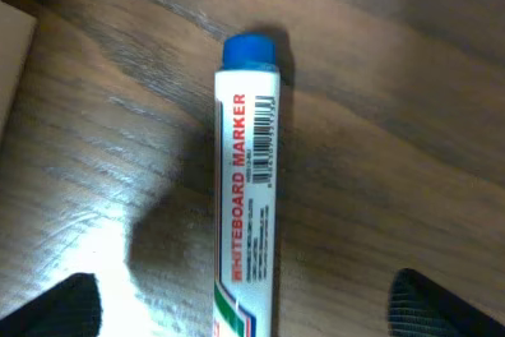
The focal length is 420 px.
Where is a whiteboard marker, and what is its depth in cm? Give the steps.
Pixel: (248, 216)
Opposite edges: (215, 207), (274, 208)
Span in the image = √((274 - 215)² + (208 - 207)²) = 59 px
True span ≈ 1.4 cm
Depth = focal length × true span / span in the image = 420 × 1.4 / 59 = 10.0 cm
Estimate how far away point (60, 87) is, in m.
0.113
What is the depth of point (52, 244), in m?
0.116
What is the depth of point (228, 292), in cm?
10.3
